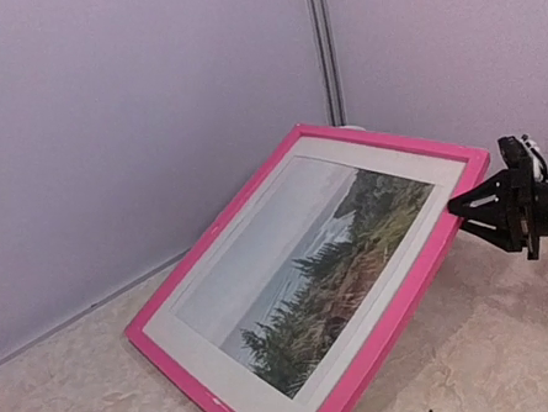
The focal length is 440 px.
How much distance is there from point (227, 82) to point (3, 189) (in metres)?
0.439

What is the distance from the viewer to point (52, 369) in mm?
537

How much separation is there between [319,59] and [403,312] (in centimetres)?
68.2

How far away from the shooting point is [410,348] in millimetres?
483

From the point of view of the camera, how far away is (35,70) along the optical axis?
1.805ft

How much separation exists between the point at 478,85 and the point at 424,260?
0.455m

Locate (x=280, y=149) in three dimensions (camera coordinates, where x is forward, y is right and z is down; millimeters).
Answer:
(671, 10, -86)

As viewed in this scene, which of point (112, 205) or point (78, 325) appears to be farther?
point (112, 205)

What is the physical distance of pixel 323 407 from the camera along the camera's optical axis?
15.17 inches

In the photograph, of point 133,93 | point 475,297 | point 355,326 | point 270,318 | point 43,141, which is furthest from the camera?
point 133,93

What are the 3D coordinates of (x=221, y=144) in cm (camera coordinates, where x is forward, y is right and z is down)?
(80.8, -9.8, -11.5)

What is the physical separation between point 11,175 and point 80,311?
0.262 metres

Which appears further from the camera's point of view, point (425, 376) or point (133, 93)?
point (133, 93)

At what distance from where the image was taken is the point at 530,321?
473mm

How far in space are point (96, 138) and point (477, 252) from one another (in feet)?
2.029

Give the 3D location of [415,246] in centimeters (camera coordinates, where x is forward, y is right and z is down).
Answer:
(45.9, 15.5, 4.2)

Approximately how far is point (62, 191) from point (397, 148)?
0.496 metres

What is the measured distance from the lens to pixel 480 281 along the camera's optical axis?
22.01 inches

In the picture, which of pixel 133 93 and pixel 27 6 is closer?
pixel 27 6

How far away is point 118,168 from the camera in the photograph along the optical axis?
678 mm

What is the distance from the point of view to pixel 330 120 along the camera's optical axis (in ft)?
3.304

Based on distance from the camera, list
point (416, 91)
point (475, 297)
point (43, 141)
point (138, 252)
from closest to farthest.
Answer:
1. point (475, 297)
2. point (43, 141)
3. point (138, 252)
4. point (416, 91)

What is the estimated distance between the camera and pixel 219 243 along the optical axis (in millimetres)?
603
